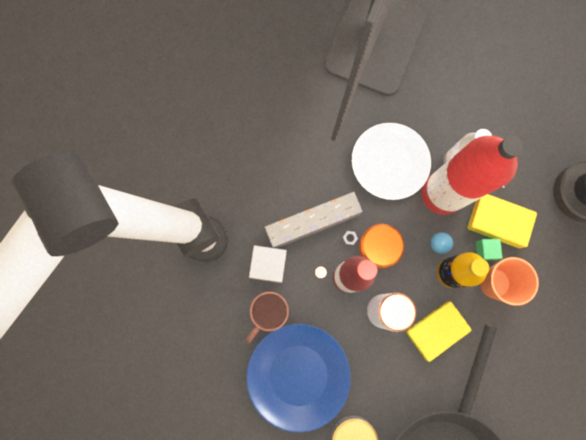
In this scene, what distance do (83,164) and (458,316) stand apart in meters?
0.74

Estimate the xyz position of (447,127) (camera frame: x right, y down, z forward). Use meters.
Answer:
(0.328, -0.194, 1.032)

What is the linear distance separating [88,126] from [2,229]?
26.8 centimetres

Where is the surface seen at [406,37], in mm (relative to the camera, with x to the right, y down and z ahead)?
(246, -395, 1054)

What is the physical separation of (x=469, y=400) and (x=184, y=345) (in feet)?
1.78

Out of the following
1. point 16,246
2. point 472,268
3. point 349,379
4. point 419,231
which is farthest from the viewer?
point 419,231

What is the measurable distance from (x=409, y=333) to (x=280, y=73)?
59.6 centimetres

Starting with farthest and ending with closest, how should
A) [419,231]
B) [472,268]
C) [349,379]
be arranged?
1. [419,231]
2. [349,379]
3. [472,268]

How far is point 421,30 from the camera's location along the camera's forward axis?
105.9 centimetres

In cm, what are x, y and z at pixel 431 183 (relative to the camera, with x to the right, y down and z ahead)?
(26.7, -7.0, 93.9)

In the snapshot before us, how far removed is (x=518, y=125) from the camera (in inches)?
40.80

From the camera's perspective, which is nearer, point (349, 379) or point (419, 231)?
point (349, 379)

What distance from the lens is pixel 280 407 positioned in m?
0.92

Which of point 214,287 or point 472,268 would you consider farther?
point 214,287

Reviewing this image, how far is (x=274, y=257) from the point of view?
938mm

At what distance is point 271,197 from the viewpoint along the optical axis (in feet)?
3.27

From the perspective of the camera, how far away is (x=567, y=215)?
1.00 meters

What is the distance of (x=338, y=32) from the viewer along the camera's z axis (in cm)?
105.2

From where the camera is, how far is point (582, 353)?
959 mm

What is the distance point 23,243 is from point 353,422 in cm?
67.1

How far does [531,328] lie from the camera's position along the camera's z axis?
3.167 feet

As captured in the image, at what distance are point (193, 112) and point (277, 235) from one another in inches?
12.75

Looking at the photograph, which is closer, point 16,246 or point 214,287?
point 16,246
